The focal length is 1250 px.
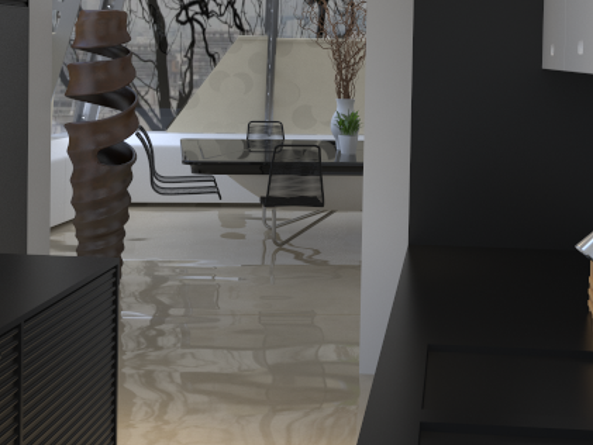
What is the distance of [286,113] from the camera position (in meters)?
13.1

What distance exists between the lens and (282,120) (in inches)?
516

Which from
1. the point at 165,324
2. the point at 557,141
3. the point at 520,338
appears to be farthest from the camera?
the point at 165,324

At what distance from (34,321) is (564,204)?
207 cm

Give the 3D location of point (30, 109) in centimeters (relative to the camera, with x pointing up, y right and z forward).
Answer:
(67, -157, 736)

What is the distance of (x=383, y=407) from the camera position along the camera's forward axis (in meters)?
2.51

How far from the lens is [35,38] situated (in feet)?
24.2

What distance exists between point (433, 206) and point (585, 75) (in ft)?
2.41

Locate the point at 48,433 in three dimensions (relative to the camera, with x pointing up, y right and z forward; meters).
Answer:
(-0.59, -0.70, 3.63)

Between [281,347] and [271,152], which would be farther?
[271,152]

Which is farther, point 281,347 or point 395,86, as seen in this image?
point 281,347

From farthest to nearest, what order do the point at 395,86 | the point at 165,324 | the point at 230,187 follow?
the point at 230,187
the point at 165,324
the point at 395,86

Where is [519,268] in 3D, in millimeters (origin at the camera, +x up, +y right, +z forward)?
(-151, 742, 4178)

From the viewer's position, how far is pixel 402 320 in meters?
3.33

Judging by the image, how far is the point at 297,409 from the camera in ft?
18.3

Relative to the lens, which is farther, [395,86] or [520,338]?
[395,86]

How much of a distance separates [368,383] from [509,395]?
3.36 m

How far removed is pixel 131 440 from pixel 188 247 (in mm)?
5043

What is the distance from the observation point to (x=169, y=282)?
8550 millimetres

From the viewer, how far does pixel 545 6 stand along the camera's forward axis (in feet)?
14.4

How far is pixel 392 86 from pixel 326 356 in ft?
4.85

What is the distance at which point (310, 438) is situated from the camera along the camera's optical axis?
16.9ft

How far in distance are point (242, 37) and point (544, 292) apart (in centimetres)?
923
